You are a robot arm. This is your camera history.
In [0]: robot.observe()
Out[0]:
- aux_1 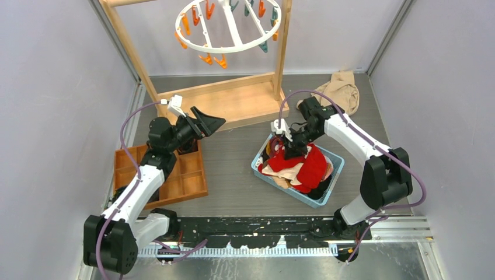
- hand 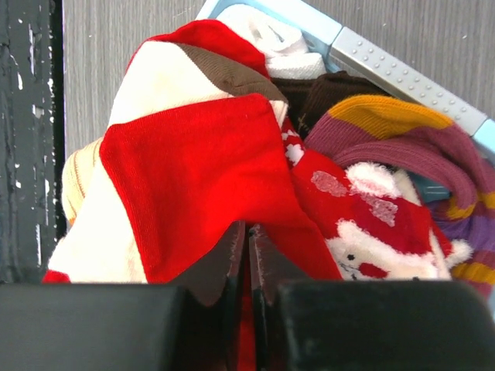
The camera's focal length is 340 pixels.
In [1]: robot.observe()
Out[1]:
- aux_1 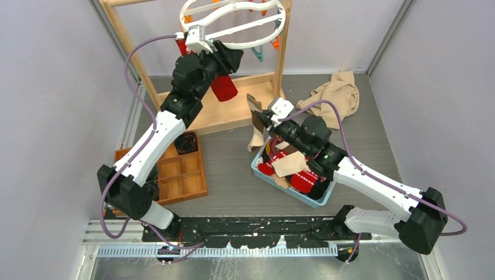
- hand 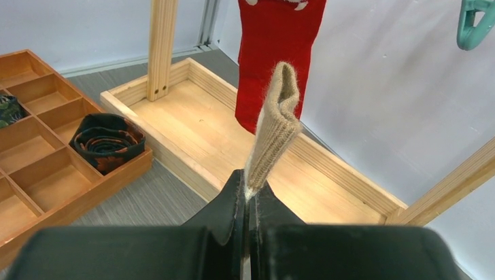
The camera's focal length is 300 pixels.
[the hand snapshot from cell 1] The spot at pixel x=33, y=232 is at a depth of 36.6 centimetres.
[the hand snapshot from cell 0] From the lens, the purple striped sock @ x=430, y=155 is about 16.0 centimetres away.
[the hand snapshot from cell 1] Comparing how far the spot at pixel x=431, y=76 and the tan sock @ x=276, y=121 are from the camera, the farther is the spot at pixel x=431, y=76.
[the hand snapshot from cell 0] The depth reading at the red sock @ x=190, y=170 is 14.8 centimetres.
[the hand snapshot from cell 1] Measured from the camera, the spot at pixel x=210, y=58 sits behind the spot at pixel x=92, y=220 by 39.7 centimetres.
